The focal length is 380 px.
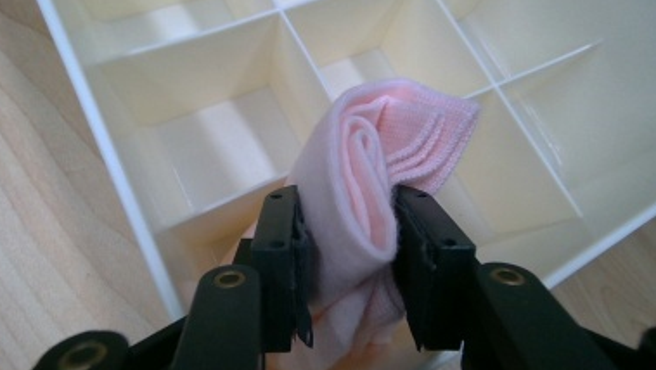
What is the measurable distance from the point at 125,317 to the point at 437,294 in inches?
4.76

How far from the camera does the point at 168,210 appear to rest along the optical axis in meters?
0.149

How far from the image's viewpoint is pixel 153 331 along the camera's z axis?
13.8cm

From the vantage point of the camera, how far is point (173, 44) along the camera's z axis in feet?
0.403

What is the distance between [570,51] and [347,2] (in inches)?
4.27

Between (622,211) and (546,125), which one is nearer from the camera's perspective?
(622,211)

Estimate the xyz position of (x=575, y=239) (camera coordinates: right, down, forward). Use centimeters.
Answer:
(7.6, 1.7, 11.7)

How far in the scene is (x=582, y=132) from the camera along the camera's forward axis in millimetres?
185

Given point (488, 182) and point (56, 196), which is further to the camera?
point (488, 182)

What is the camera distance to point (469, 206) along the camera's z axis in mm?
180

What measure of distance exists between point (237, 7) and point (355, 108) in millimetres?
117

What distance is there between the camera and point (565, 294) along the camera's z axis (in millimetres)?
179

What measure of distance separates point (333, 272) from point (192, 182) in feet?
0.311

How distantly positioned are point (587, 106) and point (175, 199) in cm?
19.0

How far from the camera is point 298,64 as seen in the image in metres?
0.140

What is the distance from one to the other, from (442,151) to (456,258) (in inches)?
1.35

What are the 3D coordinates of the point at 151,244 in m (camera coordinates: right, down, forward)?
(-0.036, 0.012, 0.075)

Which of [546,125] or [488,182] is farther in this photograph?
[546,125]

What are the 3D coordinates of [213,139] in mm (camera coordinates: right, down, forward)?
(-50, -20, 163)

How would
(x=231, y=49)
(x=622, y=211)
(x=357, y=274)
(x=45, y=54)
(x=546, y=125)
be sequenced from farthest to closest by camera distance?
(x=546, y=125), (x=45, y=54), (x=231, y=49), (x=622, y=211), (x=357, y=274)

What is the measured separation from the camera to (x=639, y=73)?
15.9 centimetres

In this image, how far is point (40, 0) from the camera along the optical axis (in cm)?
8.6

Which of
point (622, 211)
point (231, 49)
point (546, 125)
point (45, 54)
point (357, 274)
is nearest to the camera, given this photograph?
point (357, 274)
